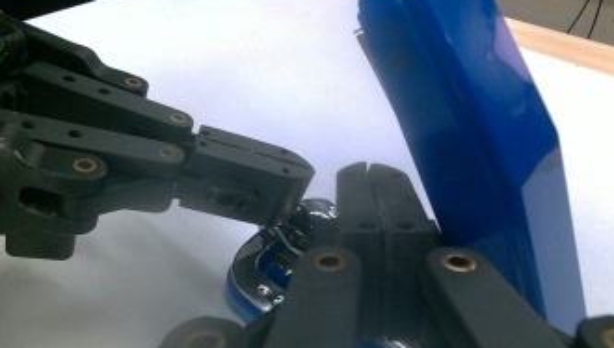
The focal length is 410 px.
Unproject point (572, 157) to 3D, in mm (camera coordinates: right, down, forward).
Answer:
(141, -9, 206)

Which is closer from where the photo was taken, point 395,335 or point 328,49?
point 395,335

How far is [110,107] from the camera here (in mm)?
131

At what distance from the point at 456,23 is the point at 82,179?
0.09m

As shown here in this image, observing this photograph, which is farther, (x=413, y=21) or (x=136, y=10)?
(x=136, y=10)

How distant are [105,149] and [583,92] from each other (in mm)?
273

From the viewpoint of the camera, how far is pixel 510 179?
68 millimetres

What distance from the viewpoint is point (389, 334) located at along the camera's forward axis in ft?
0.26

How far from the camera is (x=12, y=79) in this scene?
0.12m

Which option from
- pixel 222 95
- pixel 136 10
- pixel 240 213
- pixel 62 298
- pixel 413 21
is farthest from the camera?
pixel 136 10

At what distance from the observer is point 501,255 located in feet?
0.24

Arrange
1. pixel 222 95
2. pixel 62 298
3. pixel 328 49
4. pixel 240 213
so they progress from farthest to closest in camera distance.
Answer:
pixel 328 49 > pixel 222 95 > pixel 62 298 > pixel 240 213

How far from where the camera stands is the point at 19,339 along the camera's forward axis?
0.15 metres

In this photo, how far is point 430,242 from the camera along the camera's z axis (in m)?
0.08

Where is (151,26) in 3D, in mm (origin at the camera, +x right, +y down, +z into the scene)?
(-133, -127, 356)

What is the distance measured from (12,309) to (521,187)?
185 millimetres

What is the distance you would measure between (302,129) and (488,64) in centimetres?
17.1

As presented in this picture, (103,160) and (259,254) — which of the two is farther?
(259,254)

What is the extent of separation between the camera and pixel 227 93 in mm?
270

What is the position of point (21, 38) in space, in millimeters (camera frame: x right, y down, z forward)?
(-88, -42, 130)

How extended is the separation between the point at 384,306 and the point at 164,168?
7.2 cm

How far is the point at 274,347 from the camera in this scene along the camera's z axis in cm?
5.0

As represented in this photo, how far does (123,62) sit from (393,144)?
214 mm
